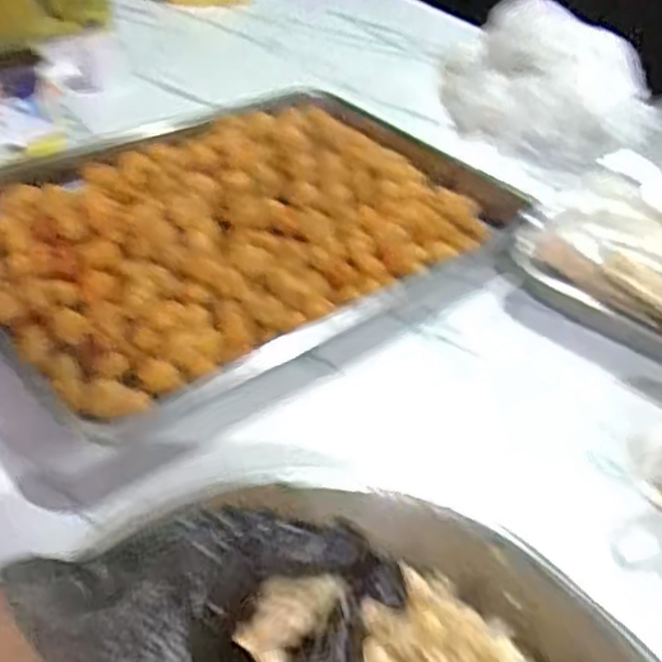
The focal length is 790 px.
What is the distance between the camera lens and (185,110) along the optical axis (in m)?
1.18

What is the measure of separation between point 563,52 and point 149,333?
825 millimetres

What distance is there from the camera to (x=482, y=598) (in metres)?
0.44

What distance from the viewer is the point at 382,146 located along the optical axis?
3.049 feet

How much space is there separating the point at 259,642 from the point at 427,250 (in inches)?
23.01

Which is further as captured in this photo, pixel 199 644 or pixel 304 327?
pixel 304 327

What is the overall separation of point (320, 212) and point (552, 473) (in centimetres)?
31.8

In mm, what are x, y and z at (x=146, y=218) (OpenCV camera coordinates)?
(-168, -102, 700)

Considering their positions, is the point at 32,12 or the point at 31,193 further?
the point at 32,12

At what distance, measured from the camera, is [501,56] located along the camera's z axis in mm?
1248

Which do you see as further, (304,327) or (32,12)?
(32,12)

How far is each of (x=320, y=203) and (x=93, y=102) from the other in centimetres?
53.0

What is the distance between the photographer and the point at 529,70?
43.23 inches

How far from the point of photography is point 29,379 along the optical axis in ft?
1.88

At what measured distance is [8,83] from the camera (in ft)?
3.45

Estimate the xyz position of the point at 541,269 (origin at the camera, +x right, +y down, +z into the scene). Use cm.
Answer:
(20.6, -6.2, 79.4)

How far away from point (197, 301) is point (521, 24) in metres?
0.81

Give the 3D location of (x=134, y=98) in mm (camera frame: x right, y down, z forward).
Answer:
(-297, -352, 1154)

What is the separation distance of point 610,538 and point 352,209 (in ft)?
1.24

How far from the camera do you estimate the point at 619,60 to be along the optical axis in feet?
3.63

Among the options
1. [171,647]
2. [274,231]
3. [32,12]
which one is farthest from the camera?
[32,12]

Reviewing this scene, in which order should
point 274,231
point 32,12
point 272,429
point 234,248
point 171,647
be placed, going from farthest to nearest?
point 32,12 → point 274,231 → point 234,248 → point 272,429 → point 171,647

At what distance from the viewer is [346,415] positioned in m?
0.66
